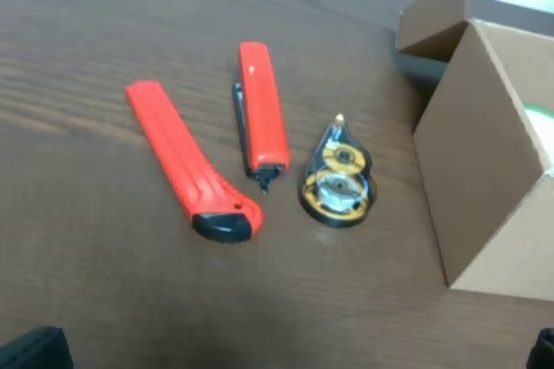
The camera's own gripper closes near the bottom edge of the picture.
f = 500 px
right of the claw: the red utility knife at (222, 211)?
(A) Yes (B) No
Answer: B
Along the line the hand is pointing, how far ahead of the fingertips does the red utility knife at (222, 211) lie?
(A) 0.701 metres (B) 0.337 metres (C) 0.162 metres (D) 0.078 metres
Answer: C
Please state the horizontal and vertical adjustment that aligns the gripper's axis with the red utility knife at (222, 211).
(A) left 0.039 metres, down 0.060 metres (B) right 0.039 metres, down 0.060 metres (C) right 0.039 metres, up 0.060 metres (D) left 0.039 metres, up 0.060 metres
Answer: A
